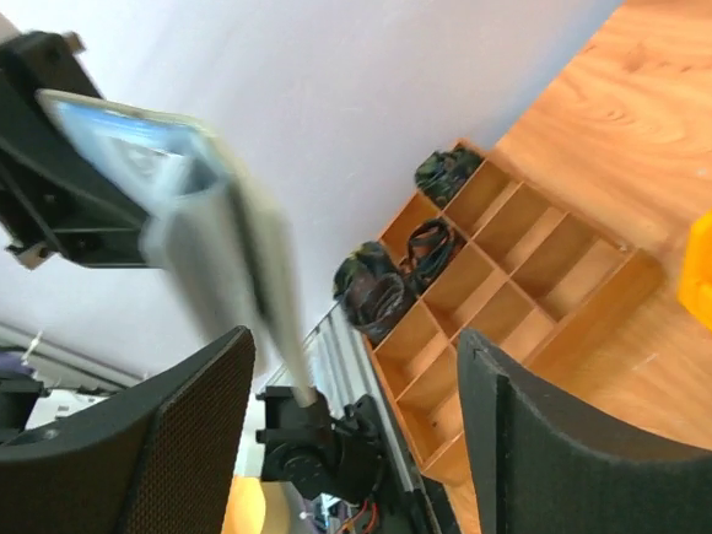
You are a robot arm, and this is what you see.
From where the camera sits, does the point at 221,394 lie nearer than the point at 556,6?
yes

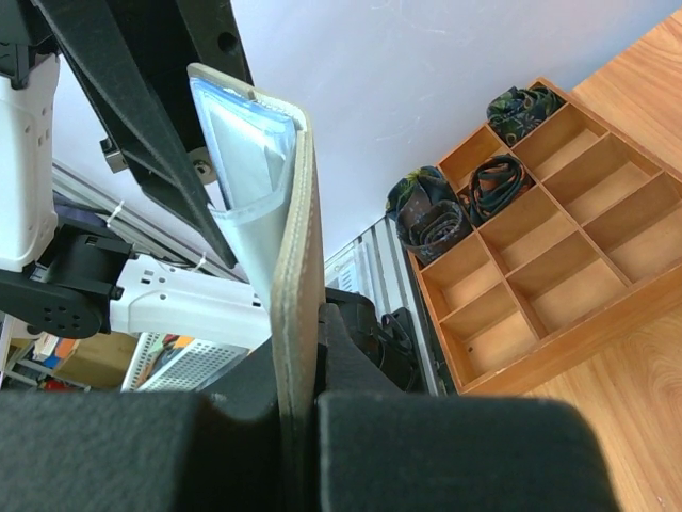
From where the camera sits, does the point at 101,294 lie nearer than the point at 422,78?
yes

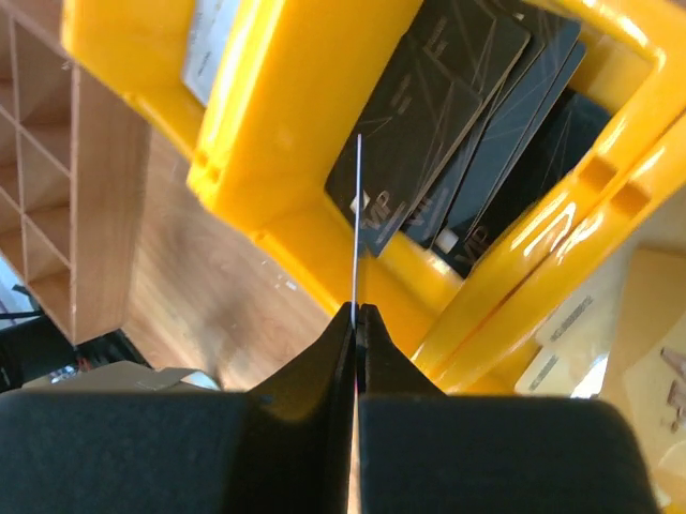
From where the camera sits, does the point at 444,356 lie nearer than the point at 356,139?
yes

